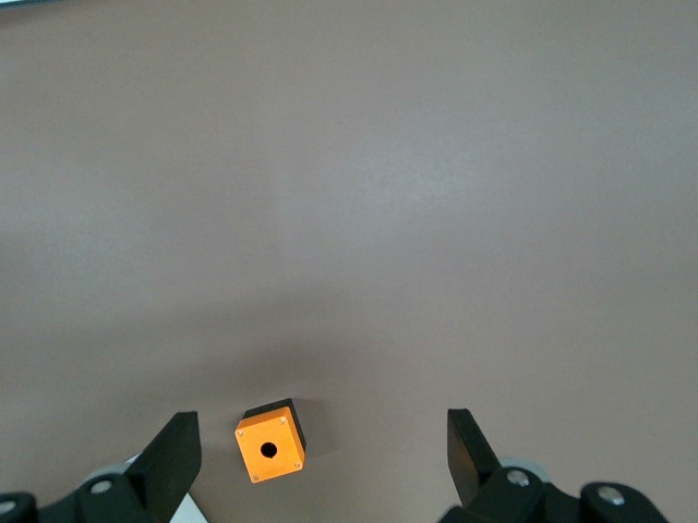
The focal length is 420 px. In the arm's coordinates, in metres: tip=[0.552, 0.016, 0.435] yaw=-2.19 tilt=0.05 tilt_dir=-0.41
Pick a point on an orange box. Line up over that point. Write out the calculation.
Orange box: at (269, 436)
Spot straight below the gripper: (344, 285)
Offset right in the image: about -0.102 m
Offset up in the image: about -0.193 m
Image right, in the arm's axes = (cos(yaw), sin(yaw)) = (cos(-2.19), sin(-2.19)) = (-0.580, -0.814)
Image up, in the arm's axes = (-sin(yaw), cos(yaw)) = (0.814, -0.580)
Move = offset right * image right + offset up * image up = -0.102 * (-0.580, -0.814) + (-0.193) * (0.814, -0.580) = (-0.098, 0.195) m
Goal = tip + move = (0.552, 0.016) + (-0.098, 0.195) = (0.454, 0.211) m
Length of the move = sqrt((-0.098)^2 + 0.195^2) = 0.218 m
Lined up before moving (within 0.02 m)? 0.218 >= 0.02, so no
